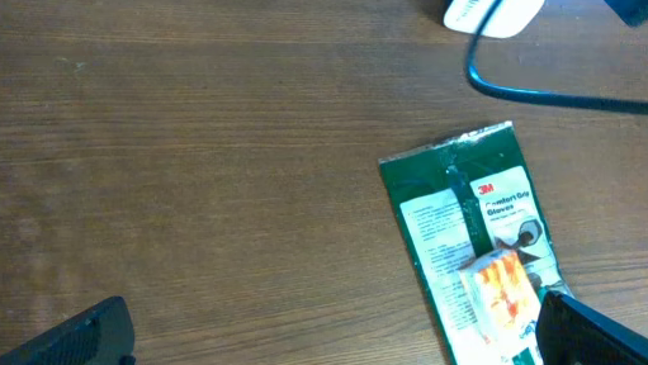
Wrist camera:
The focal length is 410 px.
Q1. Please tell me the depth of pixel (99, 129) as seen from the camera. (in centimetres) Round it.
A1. 34

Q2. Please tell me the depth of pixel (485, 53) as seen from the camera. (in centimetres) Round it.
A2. 43

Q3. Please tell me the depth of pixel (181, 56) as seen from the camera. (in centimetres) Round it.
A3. 37

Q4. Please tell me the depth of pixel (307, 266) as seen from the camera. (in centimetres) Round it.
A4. 35

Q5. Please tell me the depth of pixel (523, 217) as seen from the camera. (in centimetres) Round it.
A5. 38

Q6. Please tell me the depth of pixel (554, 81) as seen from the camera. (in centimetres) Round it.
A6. 44

